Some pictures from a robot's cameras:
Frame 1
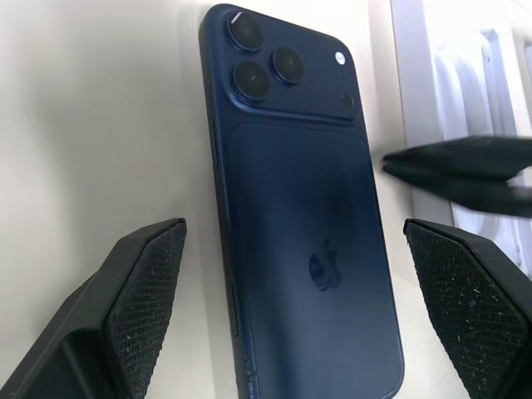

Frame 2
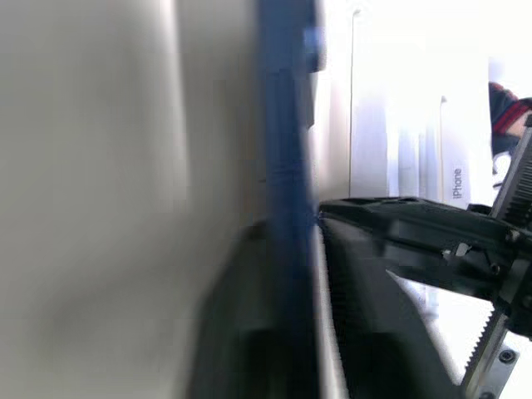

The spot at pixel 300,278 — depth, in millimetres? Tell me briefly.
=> The camera is 77 mm from the spot at pixel 300,278.
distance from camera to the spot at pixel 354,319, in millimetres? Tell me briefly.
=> The spot at pixel 354,319 sits about 63 mm away.
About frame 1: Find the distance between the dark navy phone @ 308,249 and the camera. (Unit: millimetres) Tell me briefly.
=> The depth is 121 mm.
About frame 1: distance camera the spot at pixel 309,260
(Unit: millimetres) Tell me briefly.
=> Looks like 120 mm.
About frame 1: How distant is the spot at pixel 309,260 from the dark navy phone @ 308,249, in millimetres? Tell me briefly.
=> Somewhere around 4 mm.
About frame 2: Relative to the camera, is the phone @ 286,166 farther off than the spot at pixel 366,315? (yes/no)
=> Yes.
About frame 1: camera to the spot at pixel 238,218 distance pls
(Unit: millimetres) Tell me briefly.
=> It's about 106 mm away.
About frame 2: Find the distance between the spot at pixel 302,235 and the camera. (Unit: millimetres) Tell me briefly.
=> The spot at pixel 302,235 sits about 81 mm away.
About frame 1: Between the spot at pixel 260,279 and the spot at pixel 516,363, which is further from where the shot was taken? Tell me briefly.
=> I think the spot at pixel 260,279.
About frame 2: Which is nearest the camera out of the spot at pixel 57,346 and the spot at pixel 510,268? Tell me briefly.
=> The spot at pixel 57,346 is closer to the camera.
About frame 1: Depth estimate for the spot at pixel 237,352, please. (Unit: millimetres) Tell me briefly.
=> Somewhere near 103 mm.
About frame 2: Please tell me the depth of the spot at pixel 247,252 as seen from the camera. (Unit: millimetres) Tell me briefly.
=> Roughly 75 mm from the viewpoint.
